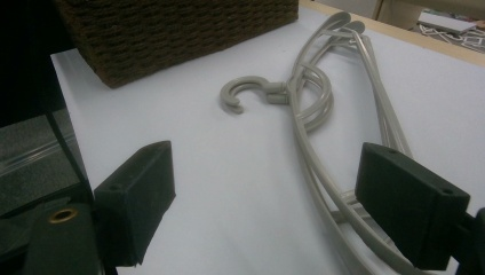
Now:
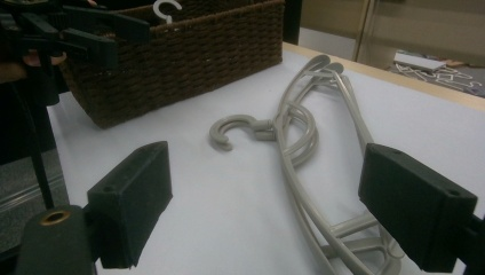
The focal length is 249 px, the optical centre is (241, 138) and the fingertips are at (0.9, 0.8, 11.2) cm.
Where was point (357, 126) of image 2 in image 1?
[376, 92]
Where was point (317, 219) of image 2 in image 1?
[328, 185]
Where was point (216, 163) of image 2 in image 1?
[227, 126]
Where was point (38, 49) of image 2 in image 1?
out of view
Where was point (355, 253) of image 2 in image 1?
[364, 219]
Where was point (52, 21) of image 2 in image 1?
out of view
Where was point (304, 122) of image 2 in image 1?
[319, 85]
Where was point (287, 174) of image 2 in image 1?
[300, 140]
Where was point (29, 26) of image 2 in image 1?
out of view
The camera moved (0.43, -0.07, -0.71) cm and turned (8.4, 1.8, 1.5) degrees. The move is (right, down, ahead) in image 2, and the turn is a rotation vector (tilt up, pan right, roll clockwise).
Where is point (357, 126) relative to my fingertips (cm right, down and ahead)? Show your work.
Same point in image 1: (376, 92)
Lens distortion: small
Corrected for the turn = (376, 92) rotated by (-8.4, -1.8, -1.5) degrees = (363, 126)
Shift in x = 363 − 357 = 6 px, too small to triangulate
Estimated depth ≈ 29.5 cm
Right of the camera = (x − centre x) × depth / focal length = (357 − 241) × 29.5 / 249 = 13.7 cm
Down from the camera = (y − centre y) × depth / focal length = (126 − 138) × 29.5 / 249 = -1.4 cm
From the fingertips = (right, down, depth) − fingertips = (13.7, -1.4, 29.5) − (0.9, 0.8, 11.2) = (12.8, -2.2, 18.3) cm
Between the fingers? no
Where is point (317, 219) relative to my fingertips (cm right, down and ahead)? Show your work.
Same point in image 1: (328, 185)
Lens distortion: small
Corrected for the turn = (328, 185) rotated by (-8.4, -1.8, -1.5) degrees = (324, 221)
Shift in x = 324 − 317 = 7 px, too small to triangulate
Estimated depth ≈ 20.0 cm
Right of the camera = (x − centre x) × depth / focal length = (317 − 241) × 20.0 / 249 = 6.1 cm
Down from the camera = (y − centre y) × depth / focal length = (219 − 138) × 20.0 / 249 = 6.5 cm
From the fingertips = (right, down, depth) − fingertips = (6.1, 6.5, 20.0) − (0.9, 0.8, 11.2) = (5.2, 5.7, 8.8) cm
Between the fingers? no
